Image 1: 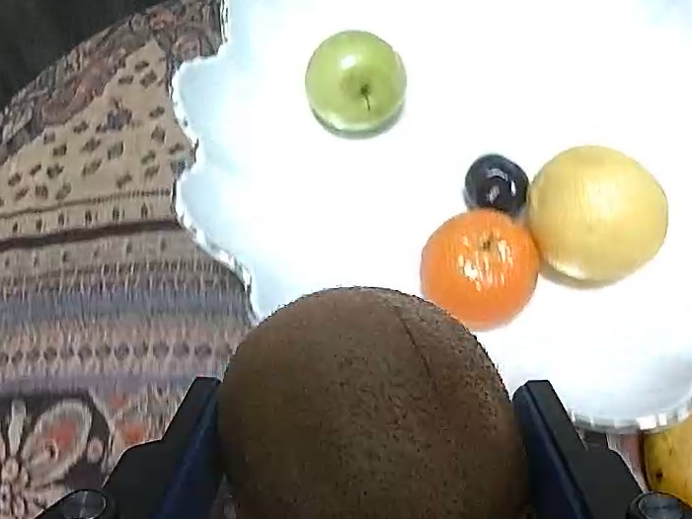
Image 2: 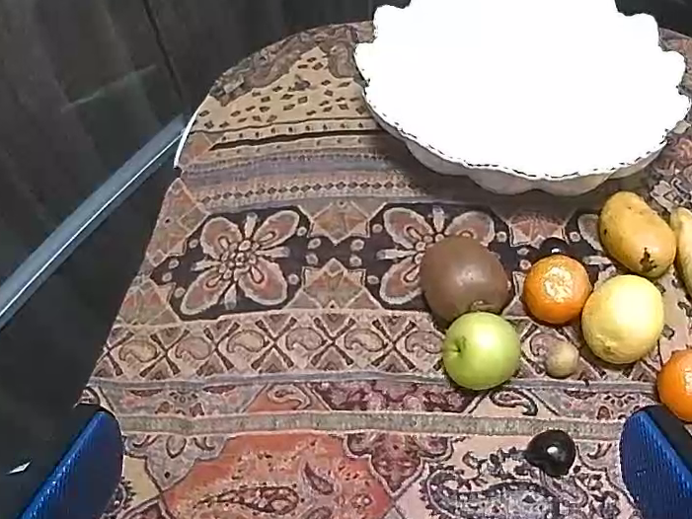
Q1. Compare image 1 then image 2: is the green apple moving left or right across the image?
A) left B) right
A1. B)

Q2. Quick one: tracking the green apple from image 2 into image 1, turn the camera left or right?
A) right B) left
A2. B)

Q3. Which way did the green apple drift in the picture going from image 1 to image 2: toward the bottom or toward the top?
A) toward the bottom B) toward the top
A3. A)

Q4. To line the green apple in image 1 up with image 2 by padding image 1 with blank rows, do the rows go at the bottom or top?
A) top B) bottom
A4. A)

